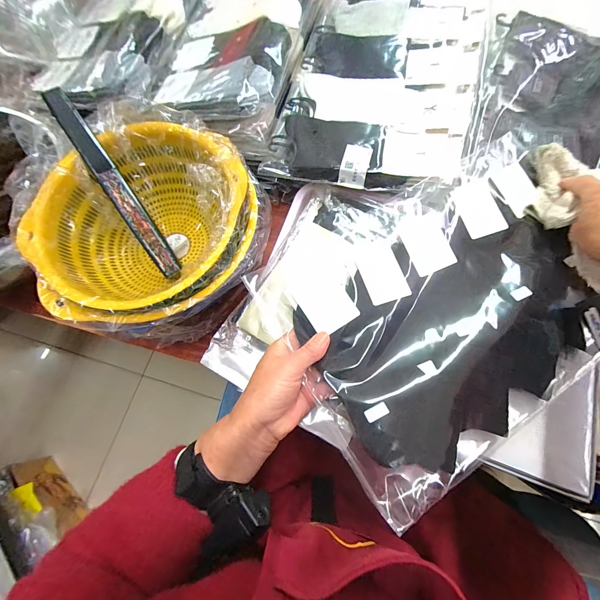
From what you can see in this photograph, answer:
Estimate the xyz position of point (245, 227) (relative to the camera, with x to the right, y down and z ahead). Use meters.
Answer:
(-0.068, -0.090, 0.362)

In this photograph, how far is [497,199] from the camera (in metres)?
0.360

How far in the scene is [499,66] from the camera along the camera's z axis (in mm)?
459

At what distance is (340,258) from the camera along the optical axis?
0.342 m

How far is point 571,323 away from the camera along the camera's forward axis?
0.298m

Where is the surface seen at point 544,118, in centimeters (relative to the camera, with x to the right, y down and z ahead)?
(35.6, -26.5, 42.4)

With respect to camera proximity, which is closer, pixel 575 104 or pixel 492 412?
pixel 492 412

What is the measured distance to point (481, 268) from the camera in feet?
1.086

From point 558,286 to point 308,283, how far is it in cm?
27.0

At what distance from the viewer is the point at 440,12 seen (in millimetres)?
451

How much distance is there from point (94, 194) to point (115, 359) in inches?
27.53

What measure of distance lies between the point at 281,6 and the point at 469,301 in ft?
1.720

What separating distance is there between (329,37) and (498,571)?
786mm

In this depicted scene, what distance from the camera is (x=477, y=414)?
0.893 ft

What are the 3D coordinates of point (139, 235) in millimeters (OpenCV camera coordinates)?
(-220, -88, 398)

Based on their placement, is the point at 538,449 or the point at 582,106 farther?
the point at 582,106

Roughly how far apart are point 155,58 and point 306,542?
639 millimetres

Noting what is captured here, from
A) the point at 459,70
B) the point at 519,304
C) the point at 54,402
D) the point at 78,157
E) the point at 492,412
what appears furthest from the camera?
the point at 54,402

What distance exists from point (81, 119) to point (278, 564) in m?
0.540

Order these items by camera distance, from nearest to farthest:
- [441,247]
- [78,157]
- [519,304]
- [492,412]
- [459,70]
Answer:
[492,412], [519,304], [441,247], [78,157], [459,70]

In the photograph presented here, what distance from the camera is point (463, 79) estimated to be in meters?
0.430

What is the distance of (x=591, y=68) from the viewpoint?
45.4 cm
